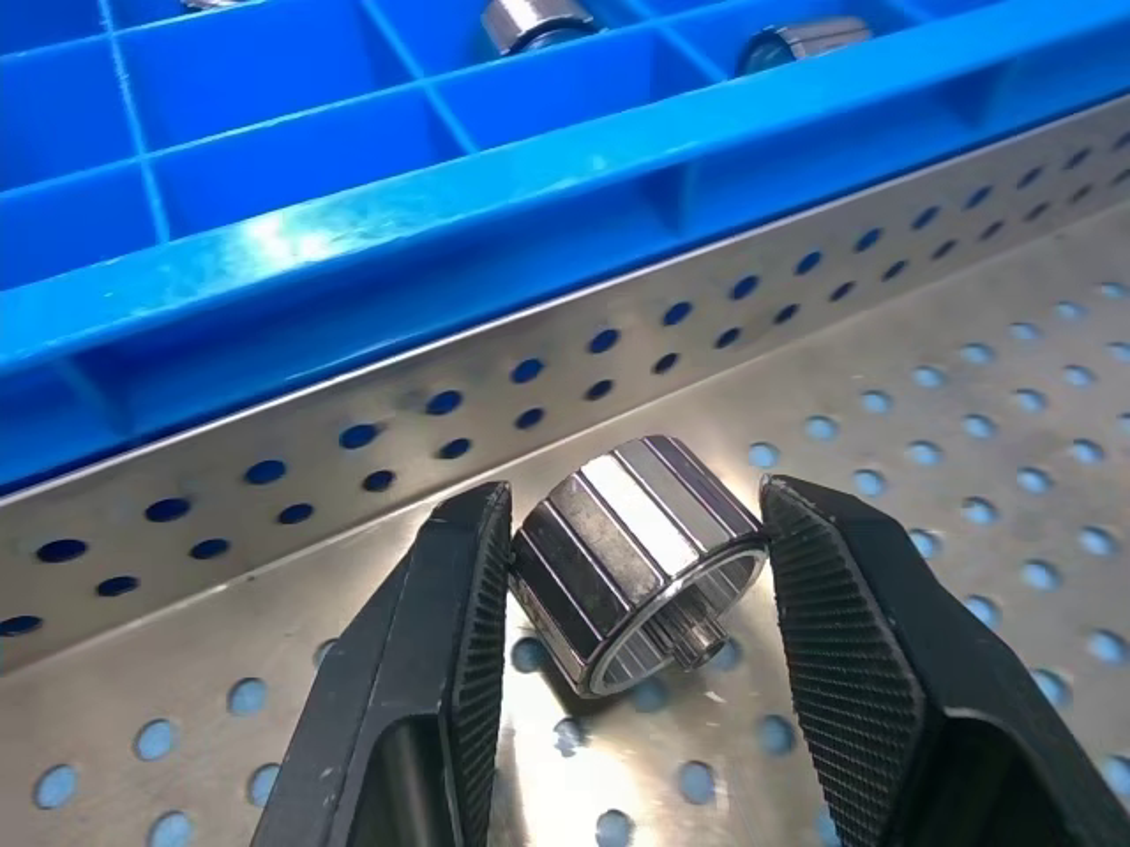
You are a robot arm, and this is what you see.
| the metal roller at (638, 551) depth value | 9 cm. |
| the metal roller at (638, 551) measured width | 3 cm. |
